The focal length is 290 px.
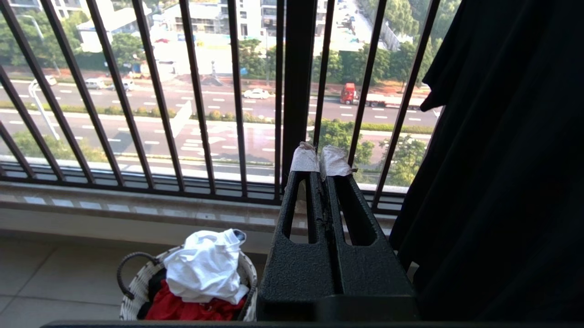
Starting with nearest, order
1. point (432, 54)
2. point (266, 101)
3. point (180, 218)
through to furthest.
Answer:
1. point (432, 54)
2. point (266, 101)
3. point (180, 218)

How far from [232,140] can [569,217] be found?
2.959ft

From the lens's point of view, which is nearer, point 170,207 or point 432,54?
point 432,54

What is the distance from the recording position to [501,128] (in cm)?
41.0

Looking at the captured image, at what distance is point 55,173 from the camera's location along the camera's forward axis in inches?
46.17

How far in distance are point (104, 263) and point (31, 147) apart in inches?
21.44

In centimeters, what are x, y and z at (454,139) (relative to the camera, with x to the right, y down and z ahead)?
(25.1, -3.1, 46.4)

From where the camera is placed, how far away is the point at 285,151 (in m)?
1.06

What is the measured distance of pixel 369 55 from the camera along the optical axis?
0.82m

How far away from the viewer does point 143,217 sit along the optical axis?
1147 millimetres

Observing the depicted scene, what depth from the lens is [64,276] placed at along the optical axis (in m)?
1.21

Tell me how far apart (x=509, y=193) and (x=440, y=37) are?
0.54 metres

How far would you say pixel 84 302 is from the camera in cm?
114.3

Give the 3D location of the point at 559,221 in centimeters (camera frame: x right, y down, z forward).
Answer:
(32.1, 7.6, 35.6)

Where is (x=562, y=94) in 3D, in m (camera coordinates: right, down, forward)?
(0.303, -0.072, 0.334)

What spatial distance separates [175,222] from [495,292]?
1034 millimetres

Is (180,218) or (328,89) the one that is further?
(180,218)

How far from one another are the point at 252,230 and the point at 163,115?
20.49 inches

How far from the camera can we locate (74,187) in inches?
47.38

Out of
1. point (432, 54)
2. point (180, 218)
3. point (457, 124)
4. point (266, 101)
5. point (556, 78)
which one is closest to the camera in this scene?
point (556, 78)

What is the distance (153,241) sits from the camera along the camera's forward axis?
1.26 metres

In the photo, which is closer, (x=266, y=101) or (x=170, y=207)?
(x=266, y=101)

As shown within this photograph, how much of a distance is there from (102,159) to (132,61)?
1.587 feet
